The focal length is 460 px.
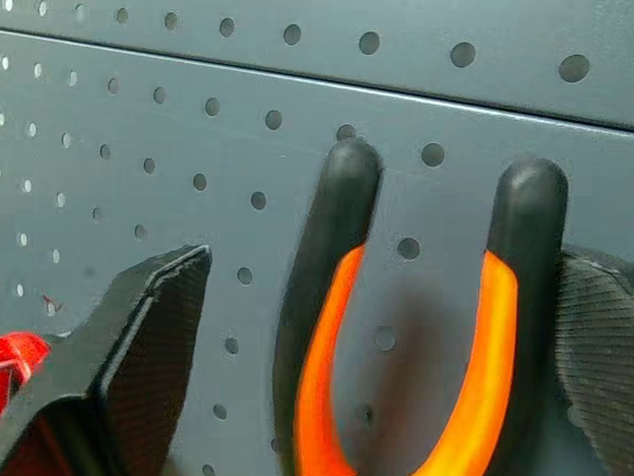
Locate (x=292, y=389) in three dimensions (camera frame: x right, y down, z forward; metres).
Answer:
(-0.005, 0.033, 0.100)

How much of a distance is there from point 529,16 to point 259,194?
8.8 cm

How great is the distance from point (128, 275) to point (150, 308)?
1.1 cm

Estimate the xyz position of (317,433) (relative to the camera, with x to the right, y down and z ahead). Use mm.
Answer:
(0, 43, 102)

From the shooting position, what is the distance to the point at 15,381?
164 mm

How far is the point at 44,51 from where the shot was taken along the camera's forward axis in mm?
196

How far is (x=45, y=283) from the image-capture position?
8.18 inches

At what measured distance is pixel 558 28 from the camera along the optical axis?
0.341ft

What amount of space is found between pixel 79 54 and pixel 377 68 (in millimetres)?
130

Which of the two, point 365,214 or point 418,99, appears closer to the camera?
point 365,214

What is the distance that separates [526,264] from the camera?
0.085 m

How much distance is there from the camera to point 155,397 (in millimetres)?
71

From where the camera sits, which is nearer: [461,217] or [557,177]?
[557,177]

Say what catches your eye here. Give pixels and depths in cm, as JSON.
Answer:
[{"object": "handles", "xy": [493, 338], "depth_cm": 8.8}]

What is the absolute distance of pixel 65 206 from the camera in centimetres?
19.6

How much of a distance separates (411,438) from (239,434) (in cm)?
6.1

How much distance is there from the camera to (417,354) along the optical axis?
0.121m

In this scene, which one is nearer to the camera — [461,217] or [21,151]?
[461,217]
